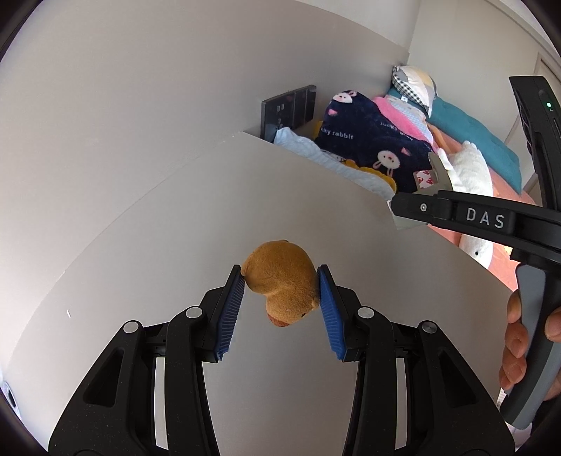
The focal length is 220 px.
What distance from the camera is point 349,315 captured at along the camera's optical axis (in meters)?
0.08

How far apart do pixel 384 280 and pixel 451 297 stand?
0.09 meters

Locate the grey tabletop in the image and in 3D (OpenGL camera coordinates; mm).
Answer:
[280,386], at (-1, -115, -121)

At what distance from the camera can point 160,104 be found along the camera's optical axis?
0.17 meters

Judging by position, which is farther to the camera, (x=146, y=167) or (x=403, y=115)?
(x=403, y=115)

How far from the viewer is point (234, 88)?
0.24 m

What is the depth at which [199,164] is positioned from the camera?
25.2 cm

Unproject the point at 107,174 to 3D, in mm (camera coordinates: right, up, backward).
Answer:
(-172, 49, -159)

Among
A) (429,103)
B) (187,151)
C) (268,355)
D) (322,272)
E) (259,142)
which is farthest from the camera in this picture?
(429,103)

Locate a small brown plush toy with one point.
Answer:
(280, 282)

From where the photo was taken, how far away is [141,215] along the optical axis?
0.20 meters

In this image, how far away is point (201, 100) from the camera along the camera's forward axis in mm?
213

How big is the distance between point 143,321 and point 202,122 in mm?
228

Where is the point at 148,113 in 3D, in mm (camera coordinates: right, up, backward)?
(-133, 110, -165)

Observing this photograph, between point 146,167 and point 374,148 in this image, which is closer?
point 146,167

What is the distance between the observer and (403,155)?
35.2 cm

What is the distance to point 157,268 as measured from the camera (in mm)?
166

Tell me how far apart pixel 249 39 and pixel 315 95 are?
241 mm

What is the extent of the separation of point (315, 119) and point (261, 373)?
0.50m
